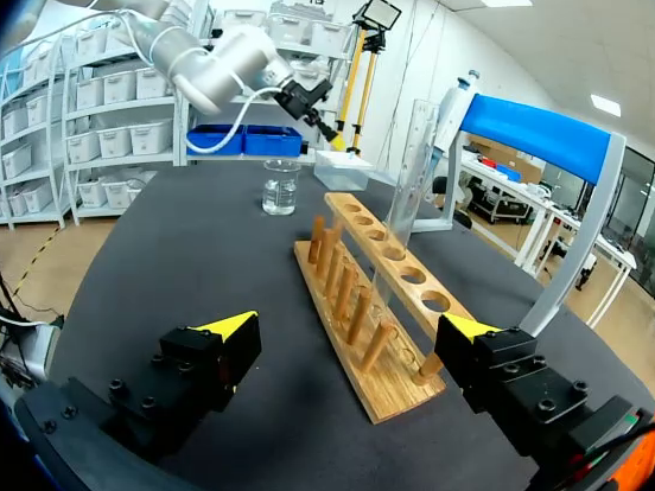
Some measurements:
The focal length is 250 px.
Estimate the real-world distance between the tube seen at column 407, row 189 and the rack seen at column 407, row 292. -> About 7.4cm
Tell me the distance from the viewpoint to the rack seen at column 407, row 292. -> About 16.4cm
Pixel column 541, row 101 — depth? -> About 285.7cm
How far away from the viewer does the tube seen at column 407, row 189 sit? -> About 17.2cm
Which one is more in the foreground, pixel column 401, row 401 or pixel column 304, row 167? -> Pixel column 401, row 401
